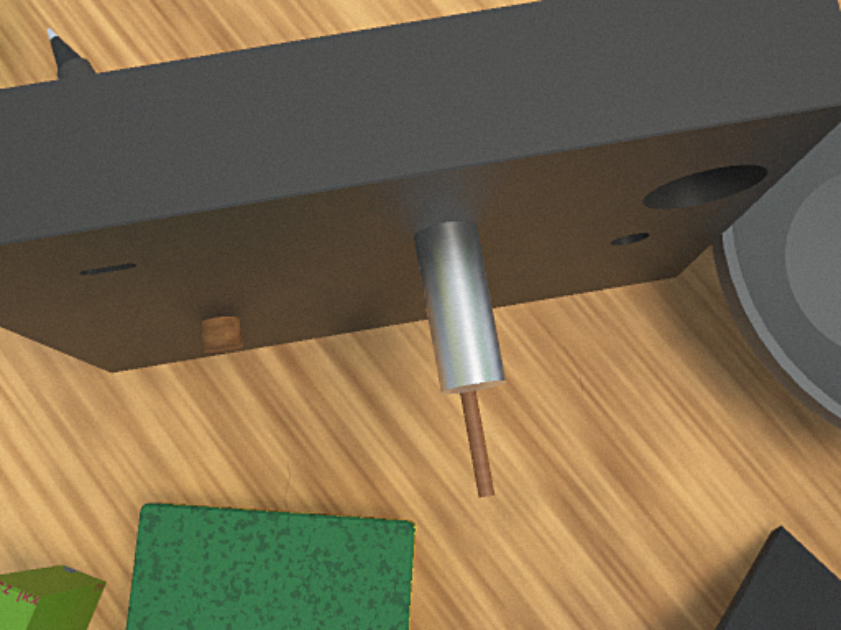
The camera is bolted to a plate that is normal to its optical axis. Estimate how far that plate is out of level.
around 11 degrees
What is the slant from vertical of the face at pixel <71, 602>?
around 0 degrees
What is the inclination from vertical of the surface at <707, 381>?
around 90 degrees
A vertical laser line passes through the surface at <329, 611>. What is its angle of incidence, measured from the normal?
around 0 degrees
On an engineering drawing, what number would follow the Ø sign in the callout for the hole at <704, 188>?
around 3.2 centimetres
